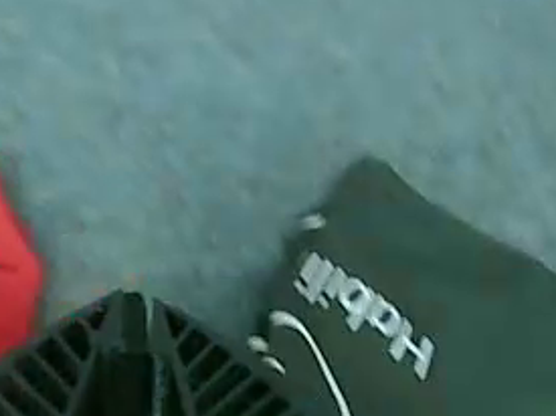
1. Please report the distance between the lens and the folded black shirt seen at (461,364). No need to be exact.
407 mm
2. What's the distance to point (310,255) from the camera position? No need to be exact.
405 mm
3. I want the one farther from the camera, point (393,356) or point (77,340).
point (393,356)
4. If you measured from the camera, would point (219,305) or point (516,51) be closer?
point (219,305)
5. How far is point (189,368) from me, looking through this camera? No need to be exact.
115 mm
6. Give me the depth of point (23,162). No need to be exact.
413 mm
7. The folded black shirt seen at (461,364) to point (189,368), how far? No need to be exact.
309 mm
